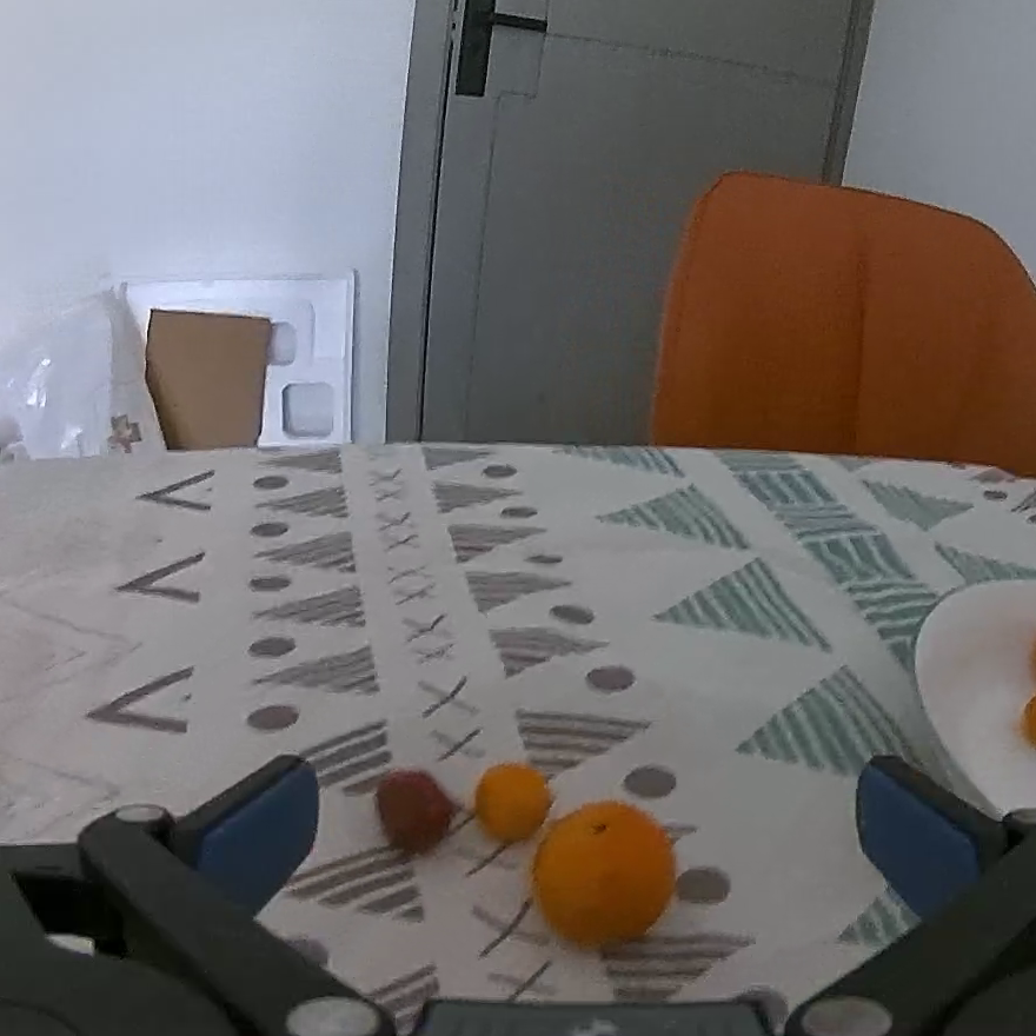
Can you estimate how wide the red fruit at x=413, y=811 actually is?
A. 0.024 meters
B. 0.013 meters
A
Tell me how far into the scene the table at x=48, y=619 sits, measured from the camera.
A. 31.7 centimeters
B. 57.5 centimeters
A
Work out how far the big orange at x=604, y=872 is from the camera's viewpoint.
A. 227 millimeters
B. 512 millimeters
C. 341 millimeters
A
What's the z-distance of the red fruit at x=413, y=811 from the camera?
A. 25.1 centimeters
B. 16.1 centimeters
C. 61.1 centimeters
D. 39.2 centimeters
A
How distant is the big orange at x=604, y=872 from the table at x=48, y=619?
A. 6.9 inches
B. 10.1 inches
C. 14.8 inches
B
